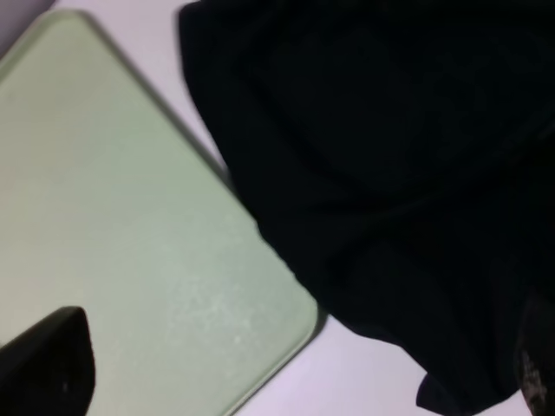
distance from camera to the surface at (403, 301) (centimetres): 36.1
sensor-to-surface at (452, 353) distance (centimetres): 35.3
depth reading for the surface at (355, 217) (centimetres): 37.4
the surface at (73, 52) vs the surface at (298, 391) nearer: surface at (298, 391)
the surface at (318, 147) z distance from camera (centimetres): 41.3
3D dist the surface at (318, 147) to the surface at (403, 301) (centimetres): 13.3
